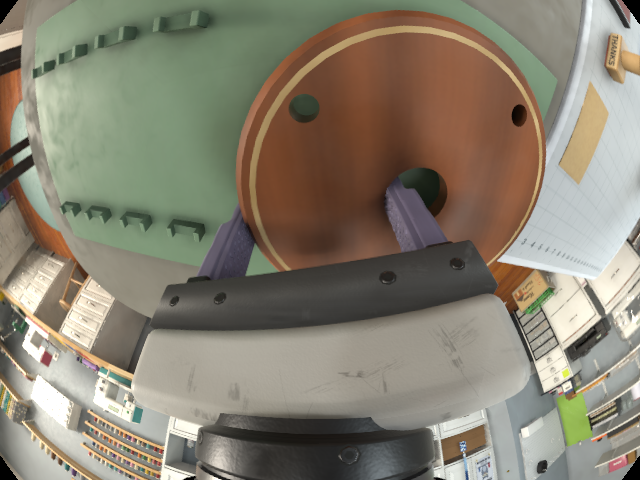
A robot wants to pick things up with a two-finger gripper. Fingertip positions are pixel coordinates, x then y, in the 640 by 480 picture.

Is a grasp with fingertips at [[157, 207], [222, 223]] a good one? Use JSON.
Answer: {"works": false, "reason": "slips"}

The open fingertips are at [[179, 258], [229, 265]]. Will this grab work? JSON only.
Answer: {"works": false, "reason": "misses"}

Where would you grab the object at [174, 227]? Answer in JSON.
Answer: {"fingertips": [[185, 211], [191, 241]]}

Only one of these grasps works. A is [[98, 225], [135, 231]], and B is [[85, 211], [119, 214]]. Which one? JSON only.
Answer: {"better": "B", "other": "misses"}

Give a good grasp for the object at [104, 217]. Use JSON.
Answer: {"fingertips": [[96, 226], [109, 199]]}

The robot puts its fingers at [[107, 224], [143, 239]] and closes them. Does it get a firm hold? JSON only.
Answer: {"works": false, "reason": "misses"}

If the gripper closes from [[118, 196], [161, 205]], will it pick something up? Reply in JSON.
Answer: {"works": false, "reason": "misses"}

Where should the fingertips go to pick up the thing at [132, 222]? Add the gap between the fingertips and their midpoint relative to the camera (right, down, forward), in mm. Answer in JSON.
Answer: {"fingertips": [[118, 212], [159, 225]], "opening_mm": 53, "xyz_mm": [-170, -20, 170]}

